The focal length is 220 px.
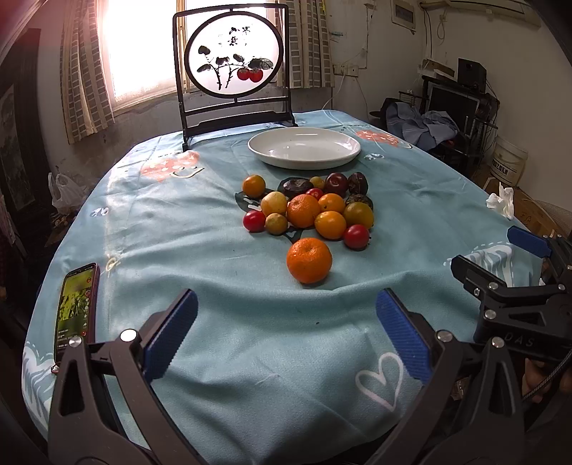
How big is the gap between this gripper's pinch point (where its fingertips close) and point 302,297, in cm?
6.7

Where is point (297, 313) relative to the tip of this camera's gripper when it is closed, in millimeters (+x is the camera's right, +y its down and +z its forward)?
(11, 43, 57)

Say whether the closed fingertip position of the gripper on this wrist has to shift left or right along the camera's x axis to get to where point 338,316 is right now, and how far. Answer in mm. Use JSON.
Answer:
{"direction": "right", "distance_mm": 48}

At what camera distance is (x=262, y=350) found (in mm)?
159

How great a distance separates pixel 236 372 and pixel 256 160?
0.431 metres

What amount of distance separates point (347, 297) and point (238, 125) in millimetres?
641

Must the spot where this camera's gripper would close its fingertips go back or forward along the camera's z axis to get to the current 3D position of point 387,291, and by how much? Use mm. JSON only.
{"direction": "back", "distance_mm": 27}

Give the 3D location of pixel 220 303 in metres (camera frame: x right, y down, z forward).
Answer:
(-0.064, 0.075, 0.199)

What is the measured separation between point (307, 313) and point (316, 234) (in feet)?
0.381

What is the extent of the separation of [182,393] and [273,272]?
0.158 metres

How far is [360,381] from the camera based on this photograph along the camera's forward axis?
125mm

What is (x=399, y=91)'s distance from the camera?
1288 mm

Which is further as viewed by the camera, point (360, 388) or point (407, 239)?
point (407, 239)

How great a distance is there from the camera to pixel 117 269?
232 mm

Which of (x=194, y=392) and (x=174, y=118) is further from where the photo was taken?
(x=174, y=118)

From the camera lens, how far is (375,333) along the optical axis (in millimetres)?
163

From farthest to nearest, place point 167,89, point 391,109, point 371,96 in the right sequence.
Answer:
point 371,96 > point 391,109 > point 167,89

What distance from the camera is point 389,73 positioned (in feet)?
3.951

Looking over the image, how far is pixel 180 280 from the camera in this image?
21.7 centimetres

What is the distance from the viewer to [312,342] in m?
0.161

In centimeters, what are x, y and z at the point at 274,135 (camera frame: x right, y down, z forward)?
(-3.1, -24.2, 54.9)

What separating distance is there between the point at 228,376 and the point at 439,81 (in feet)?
6.132

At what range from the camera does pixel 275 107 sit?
121.5cm

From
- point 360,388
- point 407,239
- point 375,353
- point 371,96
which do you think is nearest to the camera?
point 360,388

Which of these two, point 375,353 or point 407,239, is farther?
point 407,239

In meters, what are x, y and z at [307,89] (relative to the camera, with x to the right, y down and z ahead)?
(0.135, -0.851, 1.173)

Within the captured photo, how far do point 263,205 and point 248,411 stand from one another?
0.244 metres
